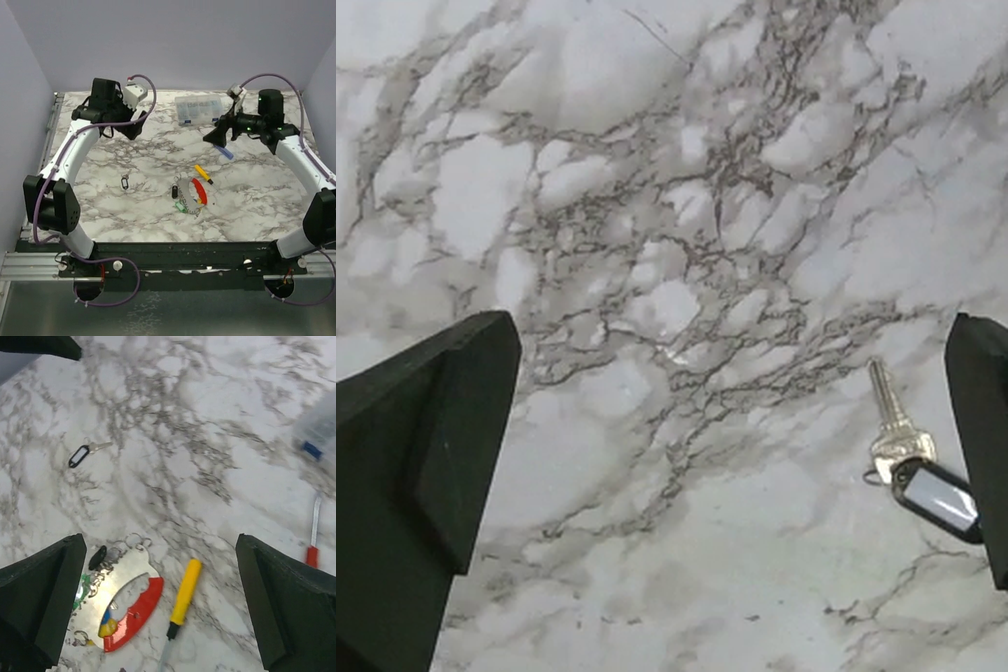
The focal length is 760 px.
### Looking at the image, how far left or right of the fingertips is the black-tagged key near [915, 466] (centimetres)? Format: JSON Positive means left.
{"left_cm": -6.8}

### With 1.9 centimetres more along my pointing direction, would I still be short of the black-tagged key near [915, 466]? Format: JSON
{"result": true}

